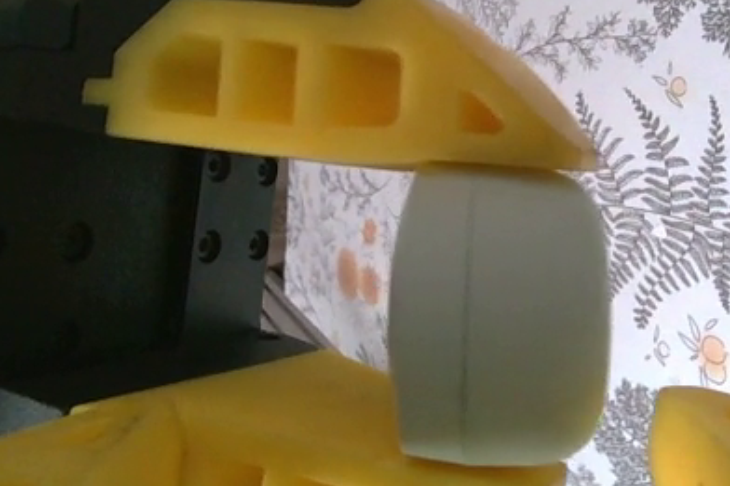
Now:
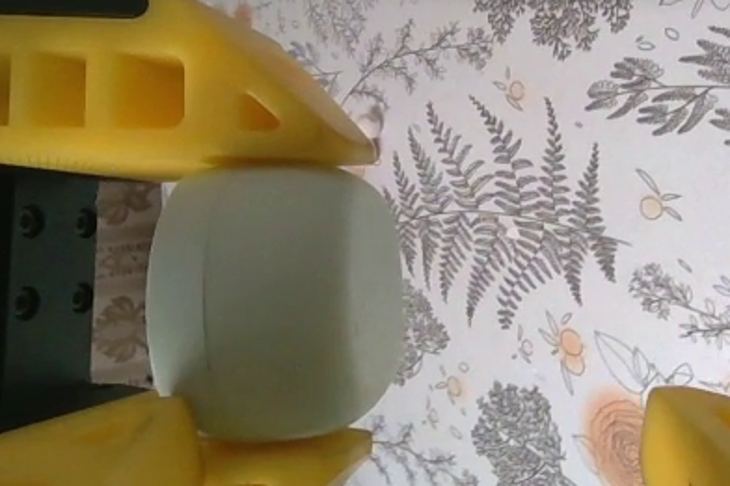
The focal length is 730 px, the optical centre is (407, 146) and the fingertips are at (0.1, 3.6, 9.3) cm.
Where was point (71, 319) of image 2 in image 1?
[247, 265]
